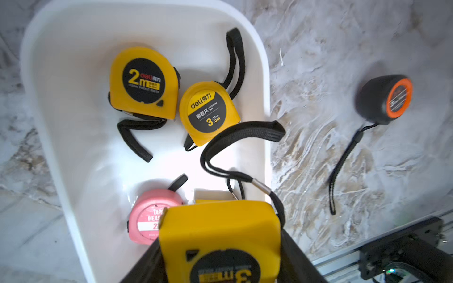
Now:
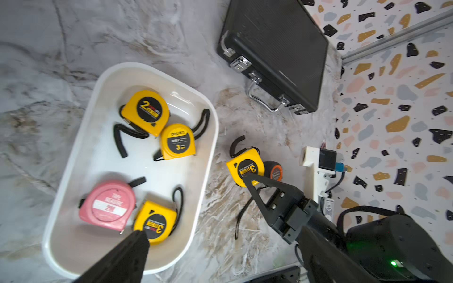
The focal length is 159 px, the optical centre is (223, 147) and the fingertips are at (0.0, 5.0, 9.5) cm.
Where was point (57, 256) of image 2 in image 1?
out of view
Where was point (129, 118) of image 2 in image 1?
[125, 109]
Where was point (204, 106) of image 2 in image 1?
[227, 27]
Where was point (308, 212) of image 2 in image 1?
out of view
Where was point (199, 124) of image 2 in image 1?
[231, 67]
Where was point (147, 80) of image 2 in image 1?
[114, 29]
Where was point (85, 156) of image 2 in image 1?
[102, 179]
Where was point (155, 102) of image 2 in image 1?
[146, 65]
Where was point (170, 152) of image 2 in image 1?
[200, 135]
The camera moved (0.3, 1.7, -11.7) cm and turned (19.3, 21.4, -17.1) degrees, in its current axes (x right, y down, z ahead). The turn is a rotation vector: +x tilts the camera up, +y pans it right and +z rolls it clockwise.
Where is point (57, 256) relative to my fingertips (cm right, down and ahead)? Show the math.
In image 1: out of view, so can't triangulate
Depth ≈ 16.3 cm
Right of the camera ≈ -17.1 cm
Down from the camera ≈ 10.5 cm
From the fingertips = (right, down, depth) − fingertips = (-17.1, 10.5, 16.3) − (0.0, 5.0, 9.5) = (-17.1, 5.5, 6.8) cm
Between the fingers? no
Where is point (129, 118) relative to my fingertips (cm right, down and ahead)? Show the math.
In image 1: (125, 109)
Lens distortion: small
Without the rotation = (125, 109) rotated by (-19.3, -21.4, 17.1) degrees = (40, 114)
Disparity in x = 40 − 129 = -89 px
Pixels from centre = 40 − 223 = -183 px
Depth = (focal length × move right − pixels from centre × move ahead) ÷ disparity = (159 × 0.3 − (-183) × (-11.7)) ÷ (-89) = (47.7 − 2141.1) ÷ (-89) = -2093.4 ÷ (-89) = 23.5 cm
Right of the camera ≈ -14.0 cm
Down from the camera ≈ -3.9 cm
From the fingertips = (right, down, depth) − fingertips = (-14.0, -3.9, 23.5) − (0.0, 5.0, 9.5) = (-14.0, -8.9, 14.0) cm
Between the fingers? no
